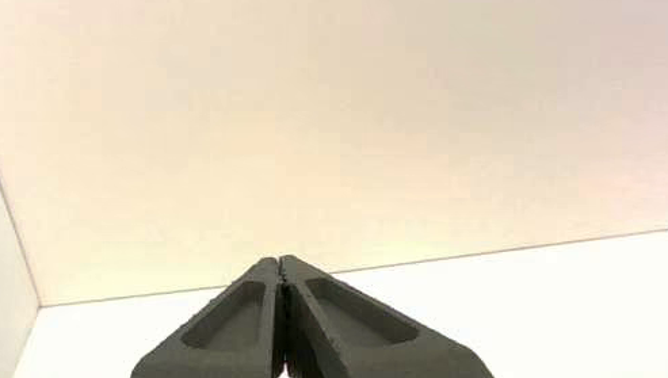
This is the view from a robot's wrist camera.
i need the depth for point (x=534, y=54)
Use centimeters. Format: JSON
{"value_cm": 56.2}
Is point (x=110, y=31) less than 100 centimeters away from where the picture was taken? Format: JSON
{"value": true}
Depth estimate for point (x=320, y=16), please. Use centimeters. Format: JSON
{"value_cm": 53.2}
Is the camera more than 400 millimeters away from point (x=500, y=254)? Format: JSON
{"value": true}
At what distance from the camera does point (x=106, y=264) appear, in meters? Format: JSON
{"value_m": 0.628}
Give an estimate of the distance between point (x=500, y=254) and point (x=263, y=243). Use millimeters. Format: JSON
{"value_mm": 243}
